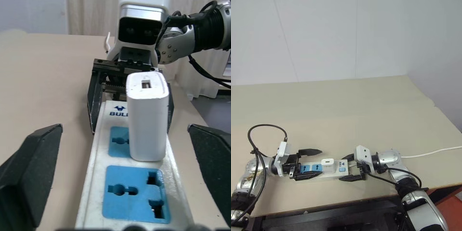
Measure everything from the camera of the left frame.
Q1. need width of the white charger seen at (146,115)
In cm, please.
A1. 2.1 cm

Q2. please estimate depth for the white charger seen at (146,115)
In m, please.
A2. 0.102 m

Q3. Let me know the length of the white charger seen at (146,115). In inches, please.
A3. 2.2 in

